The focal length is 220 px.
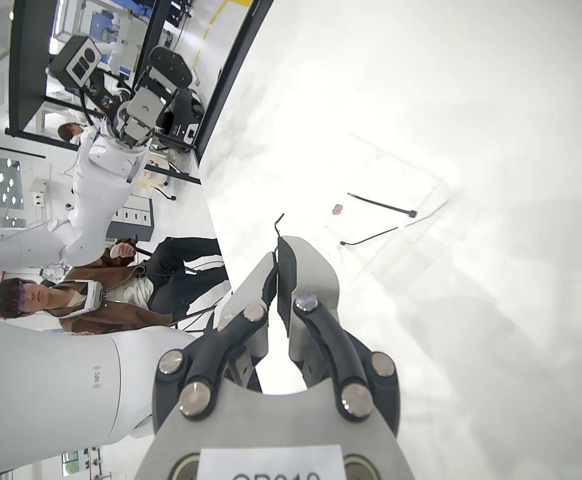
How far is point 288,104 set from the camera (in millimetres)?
320

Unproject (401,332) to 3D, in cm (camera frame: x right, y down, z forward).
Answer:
(9.7, 8.1, 18.1)

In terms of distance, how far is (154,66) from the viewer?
29.2 cm

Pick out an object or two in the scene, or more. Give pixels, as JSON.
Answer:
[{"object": "clear sheet", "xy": [398, 162]}]

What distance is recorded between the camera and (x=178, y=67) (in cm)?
30.0

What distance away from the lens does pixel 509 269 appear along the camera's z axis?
134 mm

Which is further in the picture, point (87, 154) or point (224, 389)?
point (87, 154)

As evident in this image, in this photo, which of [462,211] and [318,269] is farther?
[462,211]

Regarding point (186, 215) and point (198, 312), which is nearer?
point (198, 312)

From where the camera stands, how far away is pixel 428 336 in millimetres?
166

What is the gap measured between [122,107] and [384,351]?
488 mm

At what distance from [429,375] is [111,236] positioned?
305.4 cm

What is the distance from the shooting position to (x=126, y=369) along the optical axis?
395 mm

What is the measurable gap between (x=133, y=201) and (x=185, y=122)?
1443 millimetres

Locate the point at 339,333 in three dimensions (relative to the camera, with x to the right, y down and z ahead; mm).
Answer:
(18, 32, 72)

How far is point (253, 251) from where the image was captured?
35.0 centimetres

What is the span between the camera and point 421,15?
186 mm

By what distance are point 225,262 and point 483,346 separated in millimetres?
369
